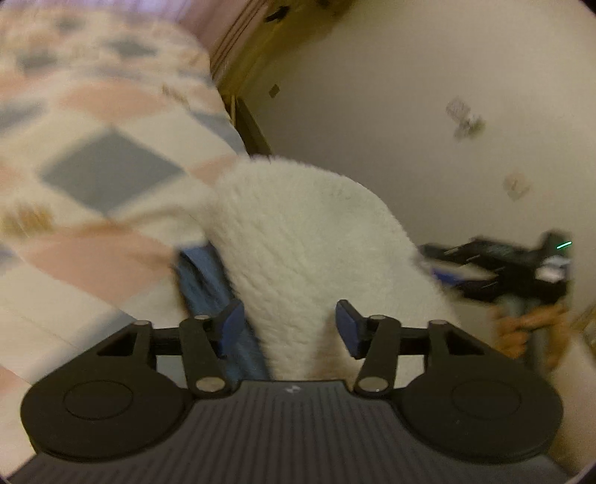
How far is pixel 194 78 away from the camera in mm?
600

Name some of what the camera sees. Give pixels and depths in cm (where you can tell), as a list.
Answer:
- blue cloth [209, 287]: 22.1 cm
- white fleece garment [298, 253]
- checked bedspread [101, 149]: 30.3 cm

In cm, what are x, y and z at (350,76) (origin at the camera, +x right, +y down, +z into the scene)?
(30.0, -85.9, 128.5)

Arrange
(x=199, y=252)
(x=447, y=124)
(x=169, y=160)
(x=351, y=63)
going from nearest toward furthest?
(x=199, y=252)
(x=169, y=160)
(x=447, y=124)
(x=351, y=63)

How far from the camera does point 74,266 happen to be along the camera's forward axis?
23.9cm

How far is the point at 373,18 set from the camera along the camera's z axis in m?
1.12

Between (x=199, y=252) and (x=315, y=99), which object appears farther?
(x=315, y=99)

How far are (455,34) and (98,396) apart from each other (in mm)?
1471

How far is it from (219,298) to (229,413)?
0.17 m

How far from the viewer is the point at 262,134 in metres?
1.80

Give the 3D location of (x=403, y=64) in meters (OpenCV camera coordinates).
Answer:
(0.521, -0.825, 1.063)

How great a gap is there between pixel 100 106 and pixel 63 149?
3.77 inches

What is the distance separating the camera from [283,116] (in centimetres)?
165.0

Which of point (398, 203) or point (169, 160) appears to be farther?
point (398, 203)

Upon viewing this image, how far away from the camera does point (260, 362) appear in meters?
0.19

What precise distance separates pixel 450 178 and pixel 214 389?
3.825 feet

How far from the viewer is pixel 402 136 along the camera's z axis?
3.679ft

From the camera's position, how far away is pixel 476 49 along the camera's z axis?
795 millimetres
